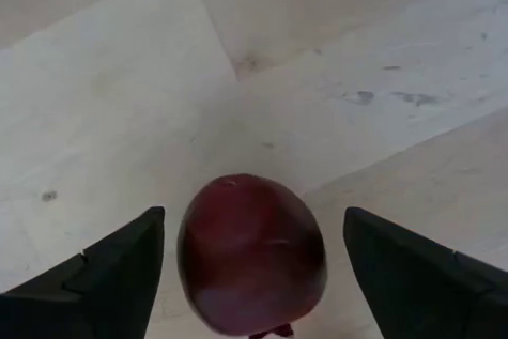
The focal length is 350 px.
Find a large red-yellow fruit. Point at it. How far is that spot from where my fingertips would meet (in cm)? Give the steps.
Where the fingertips would meet: pixel (253, 220), depth ≈ 11.0 cm
Large red-yellow fruit: pixel (250, 240), depth ≈ 9.0 cm
Forward = object depth − fingertip depth = 9.0 − 11.0 = -2.0 cm
Right of the fingertips ≈ -0.2 cm
Down from the fingertips ≈ 0.2 cm
Total distance = √(forward² + right² + down²) = √((-2.0)² + (-0.2)² + 0.2²) = 2.0 cm
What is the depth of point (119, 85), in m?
0.125
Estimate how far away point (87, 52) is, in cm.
12.4
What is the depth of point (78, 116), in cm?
12.7
